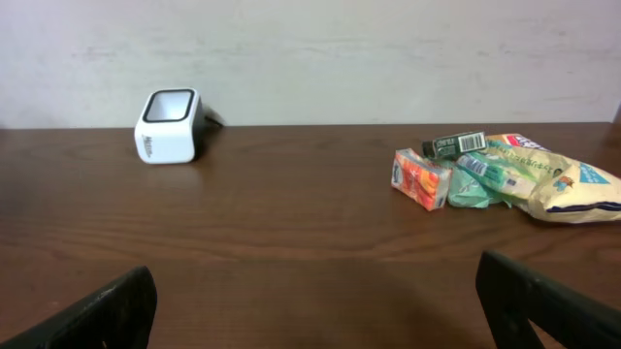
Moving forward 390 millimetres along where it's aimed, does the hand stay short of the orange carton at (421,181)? no
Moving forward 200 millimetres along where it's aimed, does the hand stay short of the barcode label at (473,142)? yes
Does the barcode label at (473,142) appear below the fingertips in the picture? no
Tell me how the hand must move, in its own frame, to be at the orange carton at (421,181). right by 13.1 centimetres, then down by 9.1 centimetres, then forward by 25.9 centimetres
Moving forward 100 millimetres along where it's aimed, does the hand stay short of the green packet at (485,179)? yes
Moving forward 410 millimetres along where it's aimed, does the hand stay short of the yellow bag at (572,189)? no
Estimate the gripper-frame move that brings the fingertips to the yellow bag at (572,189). right by 25.8 centimetres, then down by 7.0 centimetres, then forward by 20.1 centimetres
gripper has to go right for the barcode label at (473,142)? yes
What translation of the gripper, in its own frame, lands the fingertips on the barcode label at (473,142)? right by 20.2 centimetres, then down by 5.4 centimetres, then forward by 29.5 centimetres
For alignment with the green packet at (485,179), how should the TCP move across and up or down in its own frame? right by 20.1 centimetres, then down by 8.4 centimetres
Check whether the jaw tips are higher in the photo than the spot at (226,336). yes
